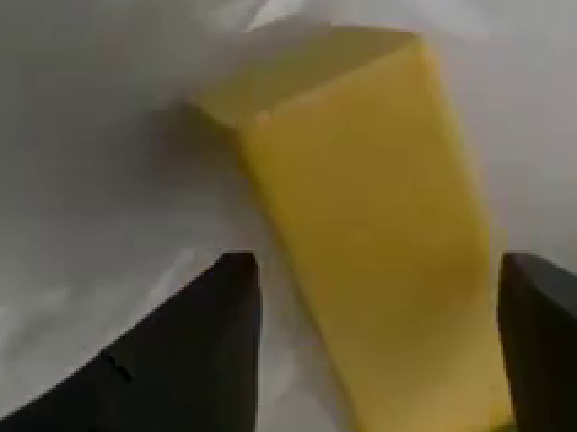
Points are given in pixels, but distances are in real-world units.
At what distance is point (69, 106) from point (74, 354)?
0.041 metres

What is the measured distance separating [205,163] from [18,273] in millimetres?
35

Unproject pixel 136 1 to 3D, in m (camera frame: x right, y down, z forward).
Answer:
(-0.024, -0.034, 0.124)

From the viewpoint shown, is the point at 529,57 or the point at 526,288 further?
the point at 529,57

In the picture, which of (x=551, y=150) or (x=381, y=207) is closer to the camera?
(x=381, y=207)

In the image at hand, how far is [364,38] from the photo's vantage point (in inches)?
4.80

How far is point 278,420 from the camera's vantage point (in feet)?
0.495

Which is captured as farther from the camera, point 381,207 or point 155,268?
point 155,268

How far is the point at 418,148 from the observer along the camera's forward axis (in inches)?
4.36

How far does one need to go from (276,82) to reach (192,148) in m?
0.022

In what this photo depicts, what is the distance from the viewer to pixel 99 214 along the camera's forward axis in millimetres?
130

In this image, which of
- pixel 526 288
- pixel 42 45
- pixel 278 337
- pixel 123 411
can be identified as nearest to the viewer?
pixel 123 411

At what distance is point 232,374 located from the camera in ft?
0.304

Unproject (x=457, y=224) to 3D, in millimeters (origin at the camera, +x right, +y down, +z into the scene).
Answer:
(24, 1, 116)

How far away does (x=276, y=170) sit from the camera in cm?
10.5

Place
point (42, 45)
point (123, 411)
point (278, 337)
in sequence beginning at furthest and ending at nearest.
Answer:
point (278, 337)
point (42, 45)
point (123, 411)

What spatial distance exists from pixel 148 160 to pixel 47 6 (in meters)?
0.029

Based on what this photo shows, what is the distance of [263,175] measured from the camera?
0.105 meters

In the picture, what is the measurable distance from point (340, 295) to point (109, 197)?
4.3 centimetres

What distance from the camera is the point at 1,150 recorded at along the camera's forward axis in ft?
0.403

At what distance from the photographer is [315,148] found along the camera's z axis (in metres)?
0.106

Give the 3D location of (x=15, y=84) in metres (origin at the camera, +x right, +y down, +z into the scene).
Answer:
(-0.042, -0.020, 0.121)

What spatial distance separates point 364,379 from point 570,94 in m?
0.075
